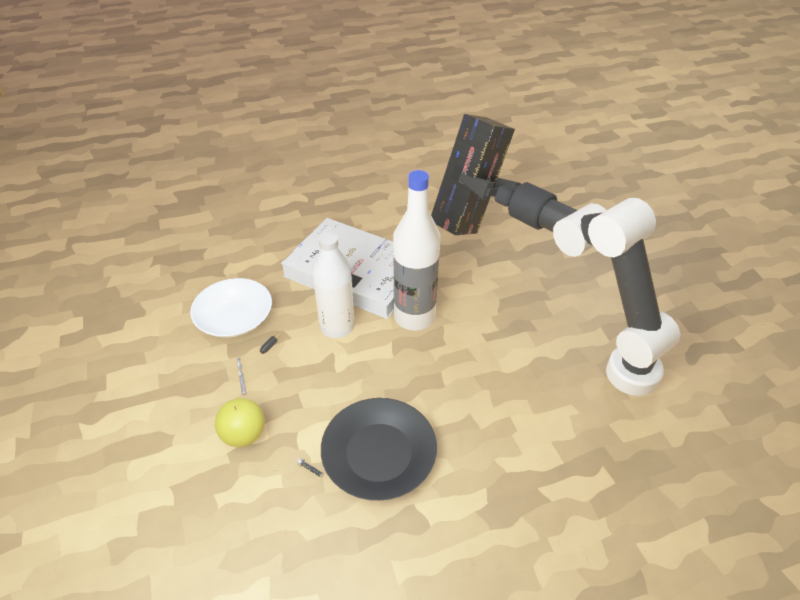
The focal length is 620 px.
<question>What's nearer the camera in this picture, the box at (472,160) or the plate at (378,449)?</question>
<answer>plate</answer>
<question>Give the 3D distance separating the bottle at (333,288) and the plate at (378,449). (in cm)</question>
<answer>26.5</answer>
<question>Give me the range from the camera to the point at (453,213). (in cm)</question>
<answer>113.5</answer>
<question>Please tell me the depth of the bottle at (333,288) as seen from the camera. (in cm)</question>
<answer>100.5</answer>
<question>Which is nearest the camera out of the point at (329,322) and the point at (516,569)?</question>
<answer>point at (516,569)</answer>
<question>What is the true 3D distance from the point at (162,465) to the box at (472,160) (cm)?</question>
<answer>70.8</answer>
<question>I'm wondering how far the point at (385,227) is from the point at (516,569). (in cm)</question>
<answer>73.0</answer>
